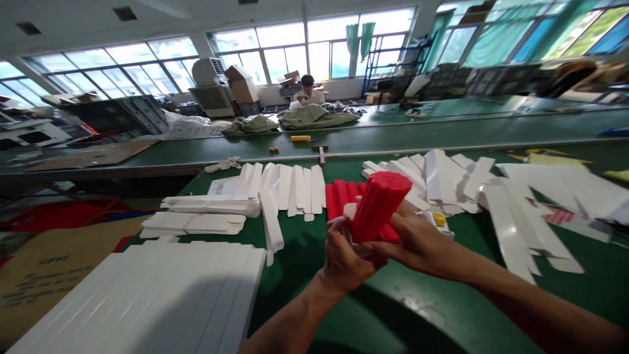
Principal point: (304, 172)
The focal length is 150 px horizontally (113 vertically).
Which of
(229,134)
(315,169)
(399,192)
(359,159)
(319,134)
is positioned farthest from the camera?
(229,134)

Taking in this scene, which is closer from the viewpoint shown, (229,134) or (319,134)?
(319,134)

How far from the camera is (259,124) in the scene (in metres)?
1.470

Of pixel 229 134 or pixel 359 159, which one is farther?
pixel 229 134

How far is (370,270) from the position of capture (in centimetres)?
21.5

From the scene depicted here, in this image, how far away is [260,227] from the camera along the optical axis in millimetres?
602

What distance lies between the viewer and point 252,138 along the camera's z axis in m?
1.607

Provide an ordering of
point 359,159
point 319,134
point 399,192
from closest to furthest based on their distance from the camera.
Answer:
1. point 399,192
2. point 359,159
3. point 319,134

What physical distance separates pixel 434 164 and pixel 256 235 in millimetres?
839

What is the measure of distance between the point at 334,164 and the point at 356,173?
157mm

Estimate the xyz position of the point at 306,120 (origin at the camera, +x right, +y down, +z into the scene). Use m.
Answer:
(0.024, -0.692, 1.516)

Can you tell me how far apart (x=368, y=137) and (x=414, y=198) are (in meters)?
1.143

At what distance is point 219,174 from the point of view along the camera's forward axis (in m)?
0.975

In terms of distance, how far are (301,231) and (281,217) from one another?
11.6 cm

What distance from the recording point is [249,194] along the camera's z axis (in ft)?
2.400

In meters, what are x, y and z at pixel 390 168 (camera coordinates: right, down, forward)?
(0.457, -0.030, 0.795)

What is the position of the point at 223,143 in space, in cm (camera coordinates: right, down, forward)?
(-82.2, -39.4, 152.7)

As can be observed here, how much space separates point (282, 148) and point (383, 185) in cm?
118.8

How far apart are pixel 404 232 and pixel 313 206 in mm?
481

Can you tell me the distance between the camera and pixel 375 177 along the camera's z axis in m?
0.147

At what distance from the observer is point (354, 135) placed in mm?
1551

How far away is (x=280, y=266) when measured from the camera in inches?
18.39

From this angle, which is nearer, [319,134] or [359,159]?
[359,159]
